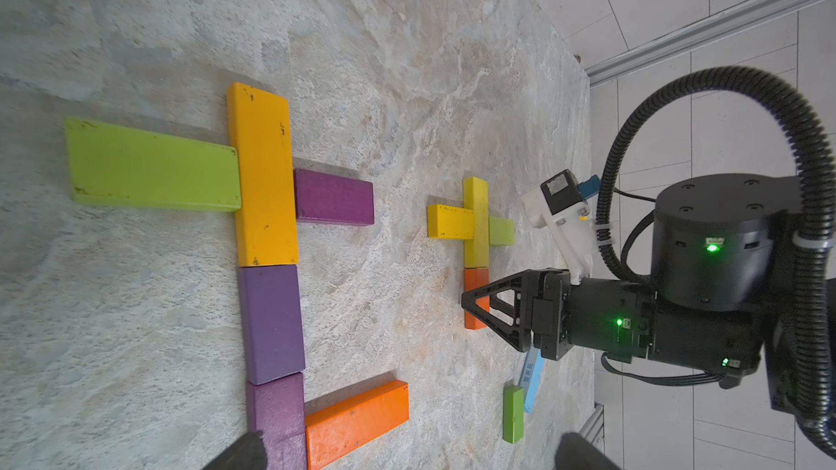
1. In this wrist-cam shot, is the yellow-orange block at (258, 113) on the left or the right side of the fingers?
left
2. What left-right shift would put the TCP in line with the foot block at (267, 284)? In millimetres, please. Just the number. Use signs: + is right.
-79
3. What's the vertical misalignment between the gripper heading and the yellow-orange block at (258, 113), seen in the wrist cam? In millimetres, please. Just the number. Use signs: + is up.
84
